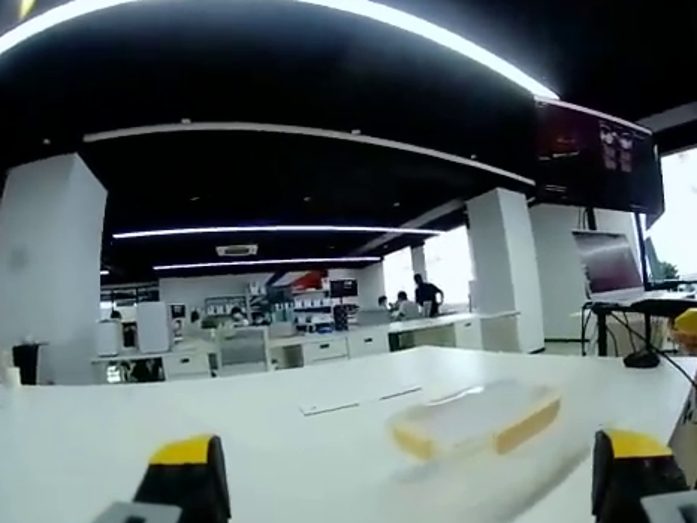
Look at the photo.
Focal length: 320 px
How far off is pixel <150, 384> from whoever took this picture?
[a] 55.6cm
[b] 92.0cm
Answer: b
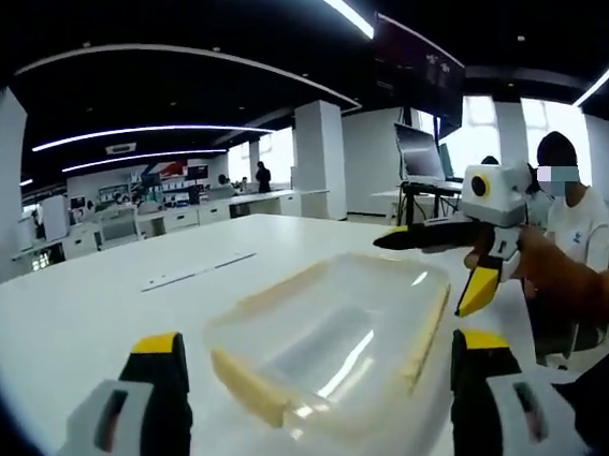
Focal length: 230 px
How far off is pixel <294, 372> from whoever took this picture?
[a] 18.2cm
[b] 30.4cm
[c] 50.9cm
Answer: a
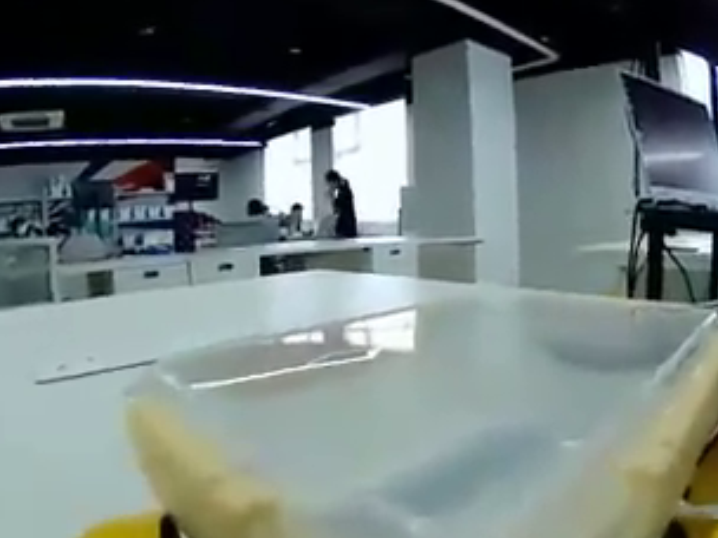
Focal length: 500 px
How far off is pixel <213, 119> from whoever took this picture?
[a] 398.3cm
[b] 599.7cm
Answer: b
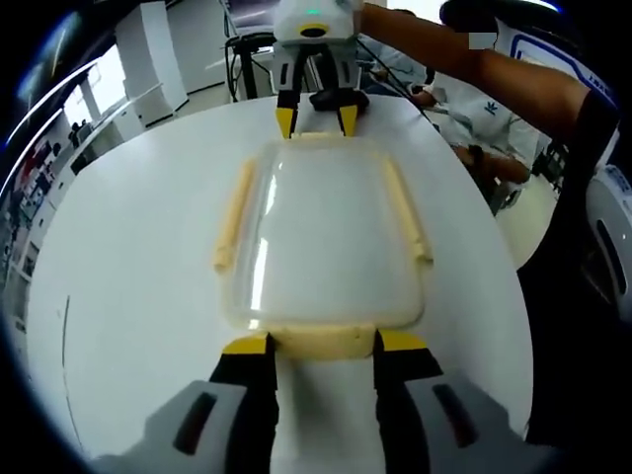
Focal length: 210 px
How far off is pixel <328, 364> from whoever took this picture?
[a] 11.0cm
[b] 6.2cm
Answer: a
